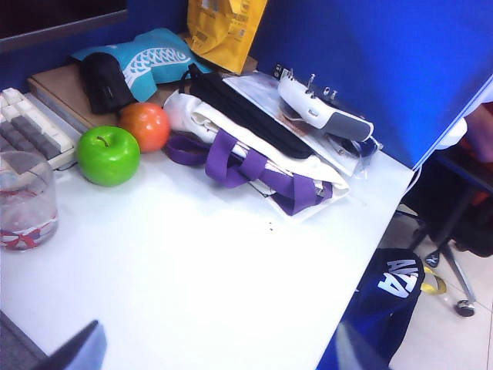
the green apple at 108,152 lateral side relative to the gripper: Left
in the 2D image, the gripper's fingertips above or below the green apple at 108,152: Below
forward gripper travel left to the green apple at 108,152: 13.8 in
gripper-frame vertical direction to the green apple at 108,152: Down
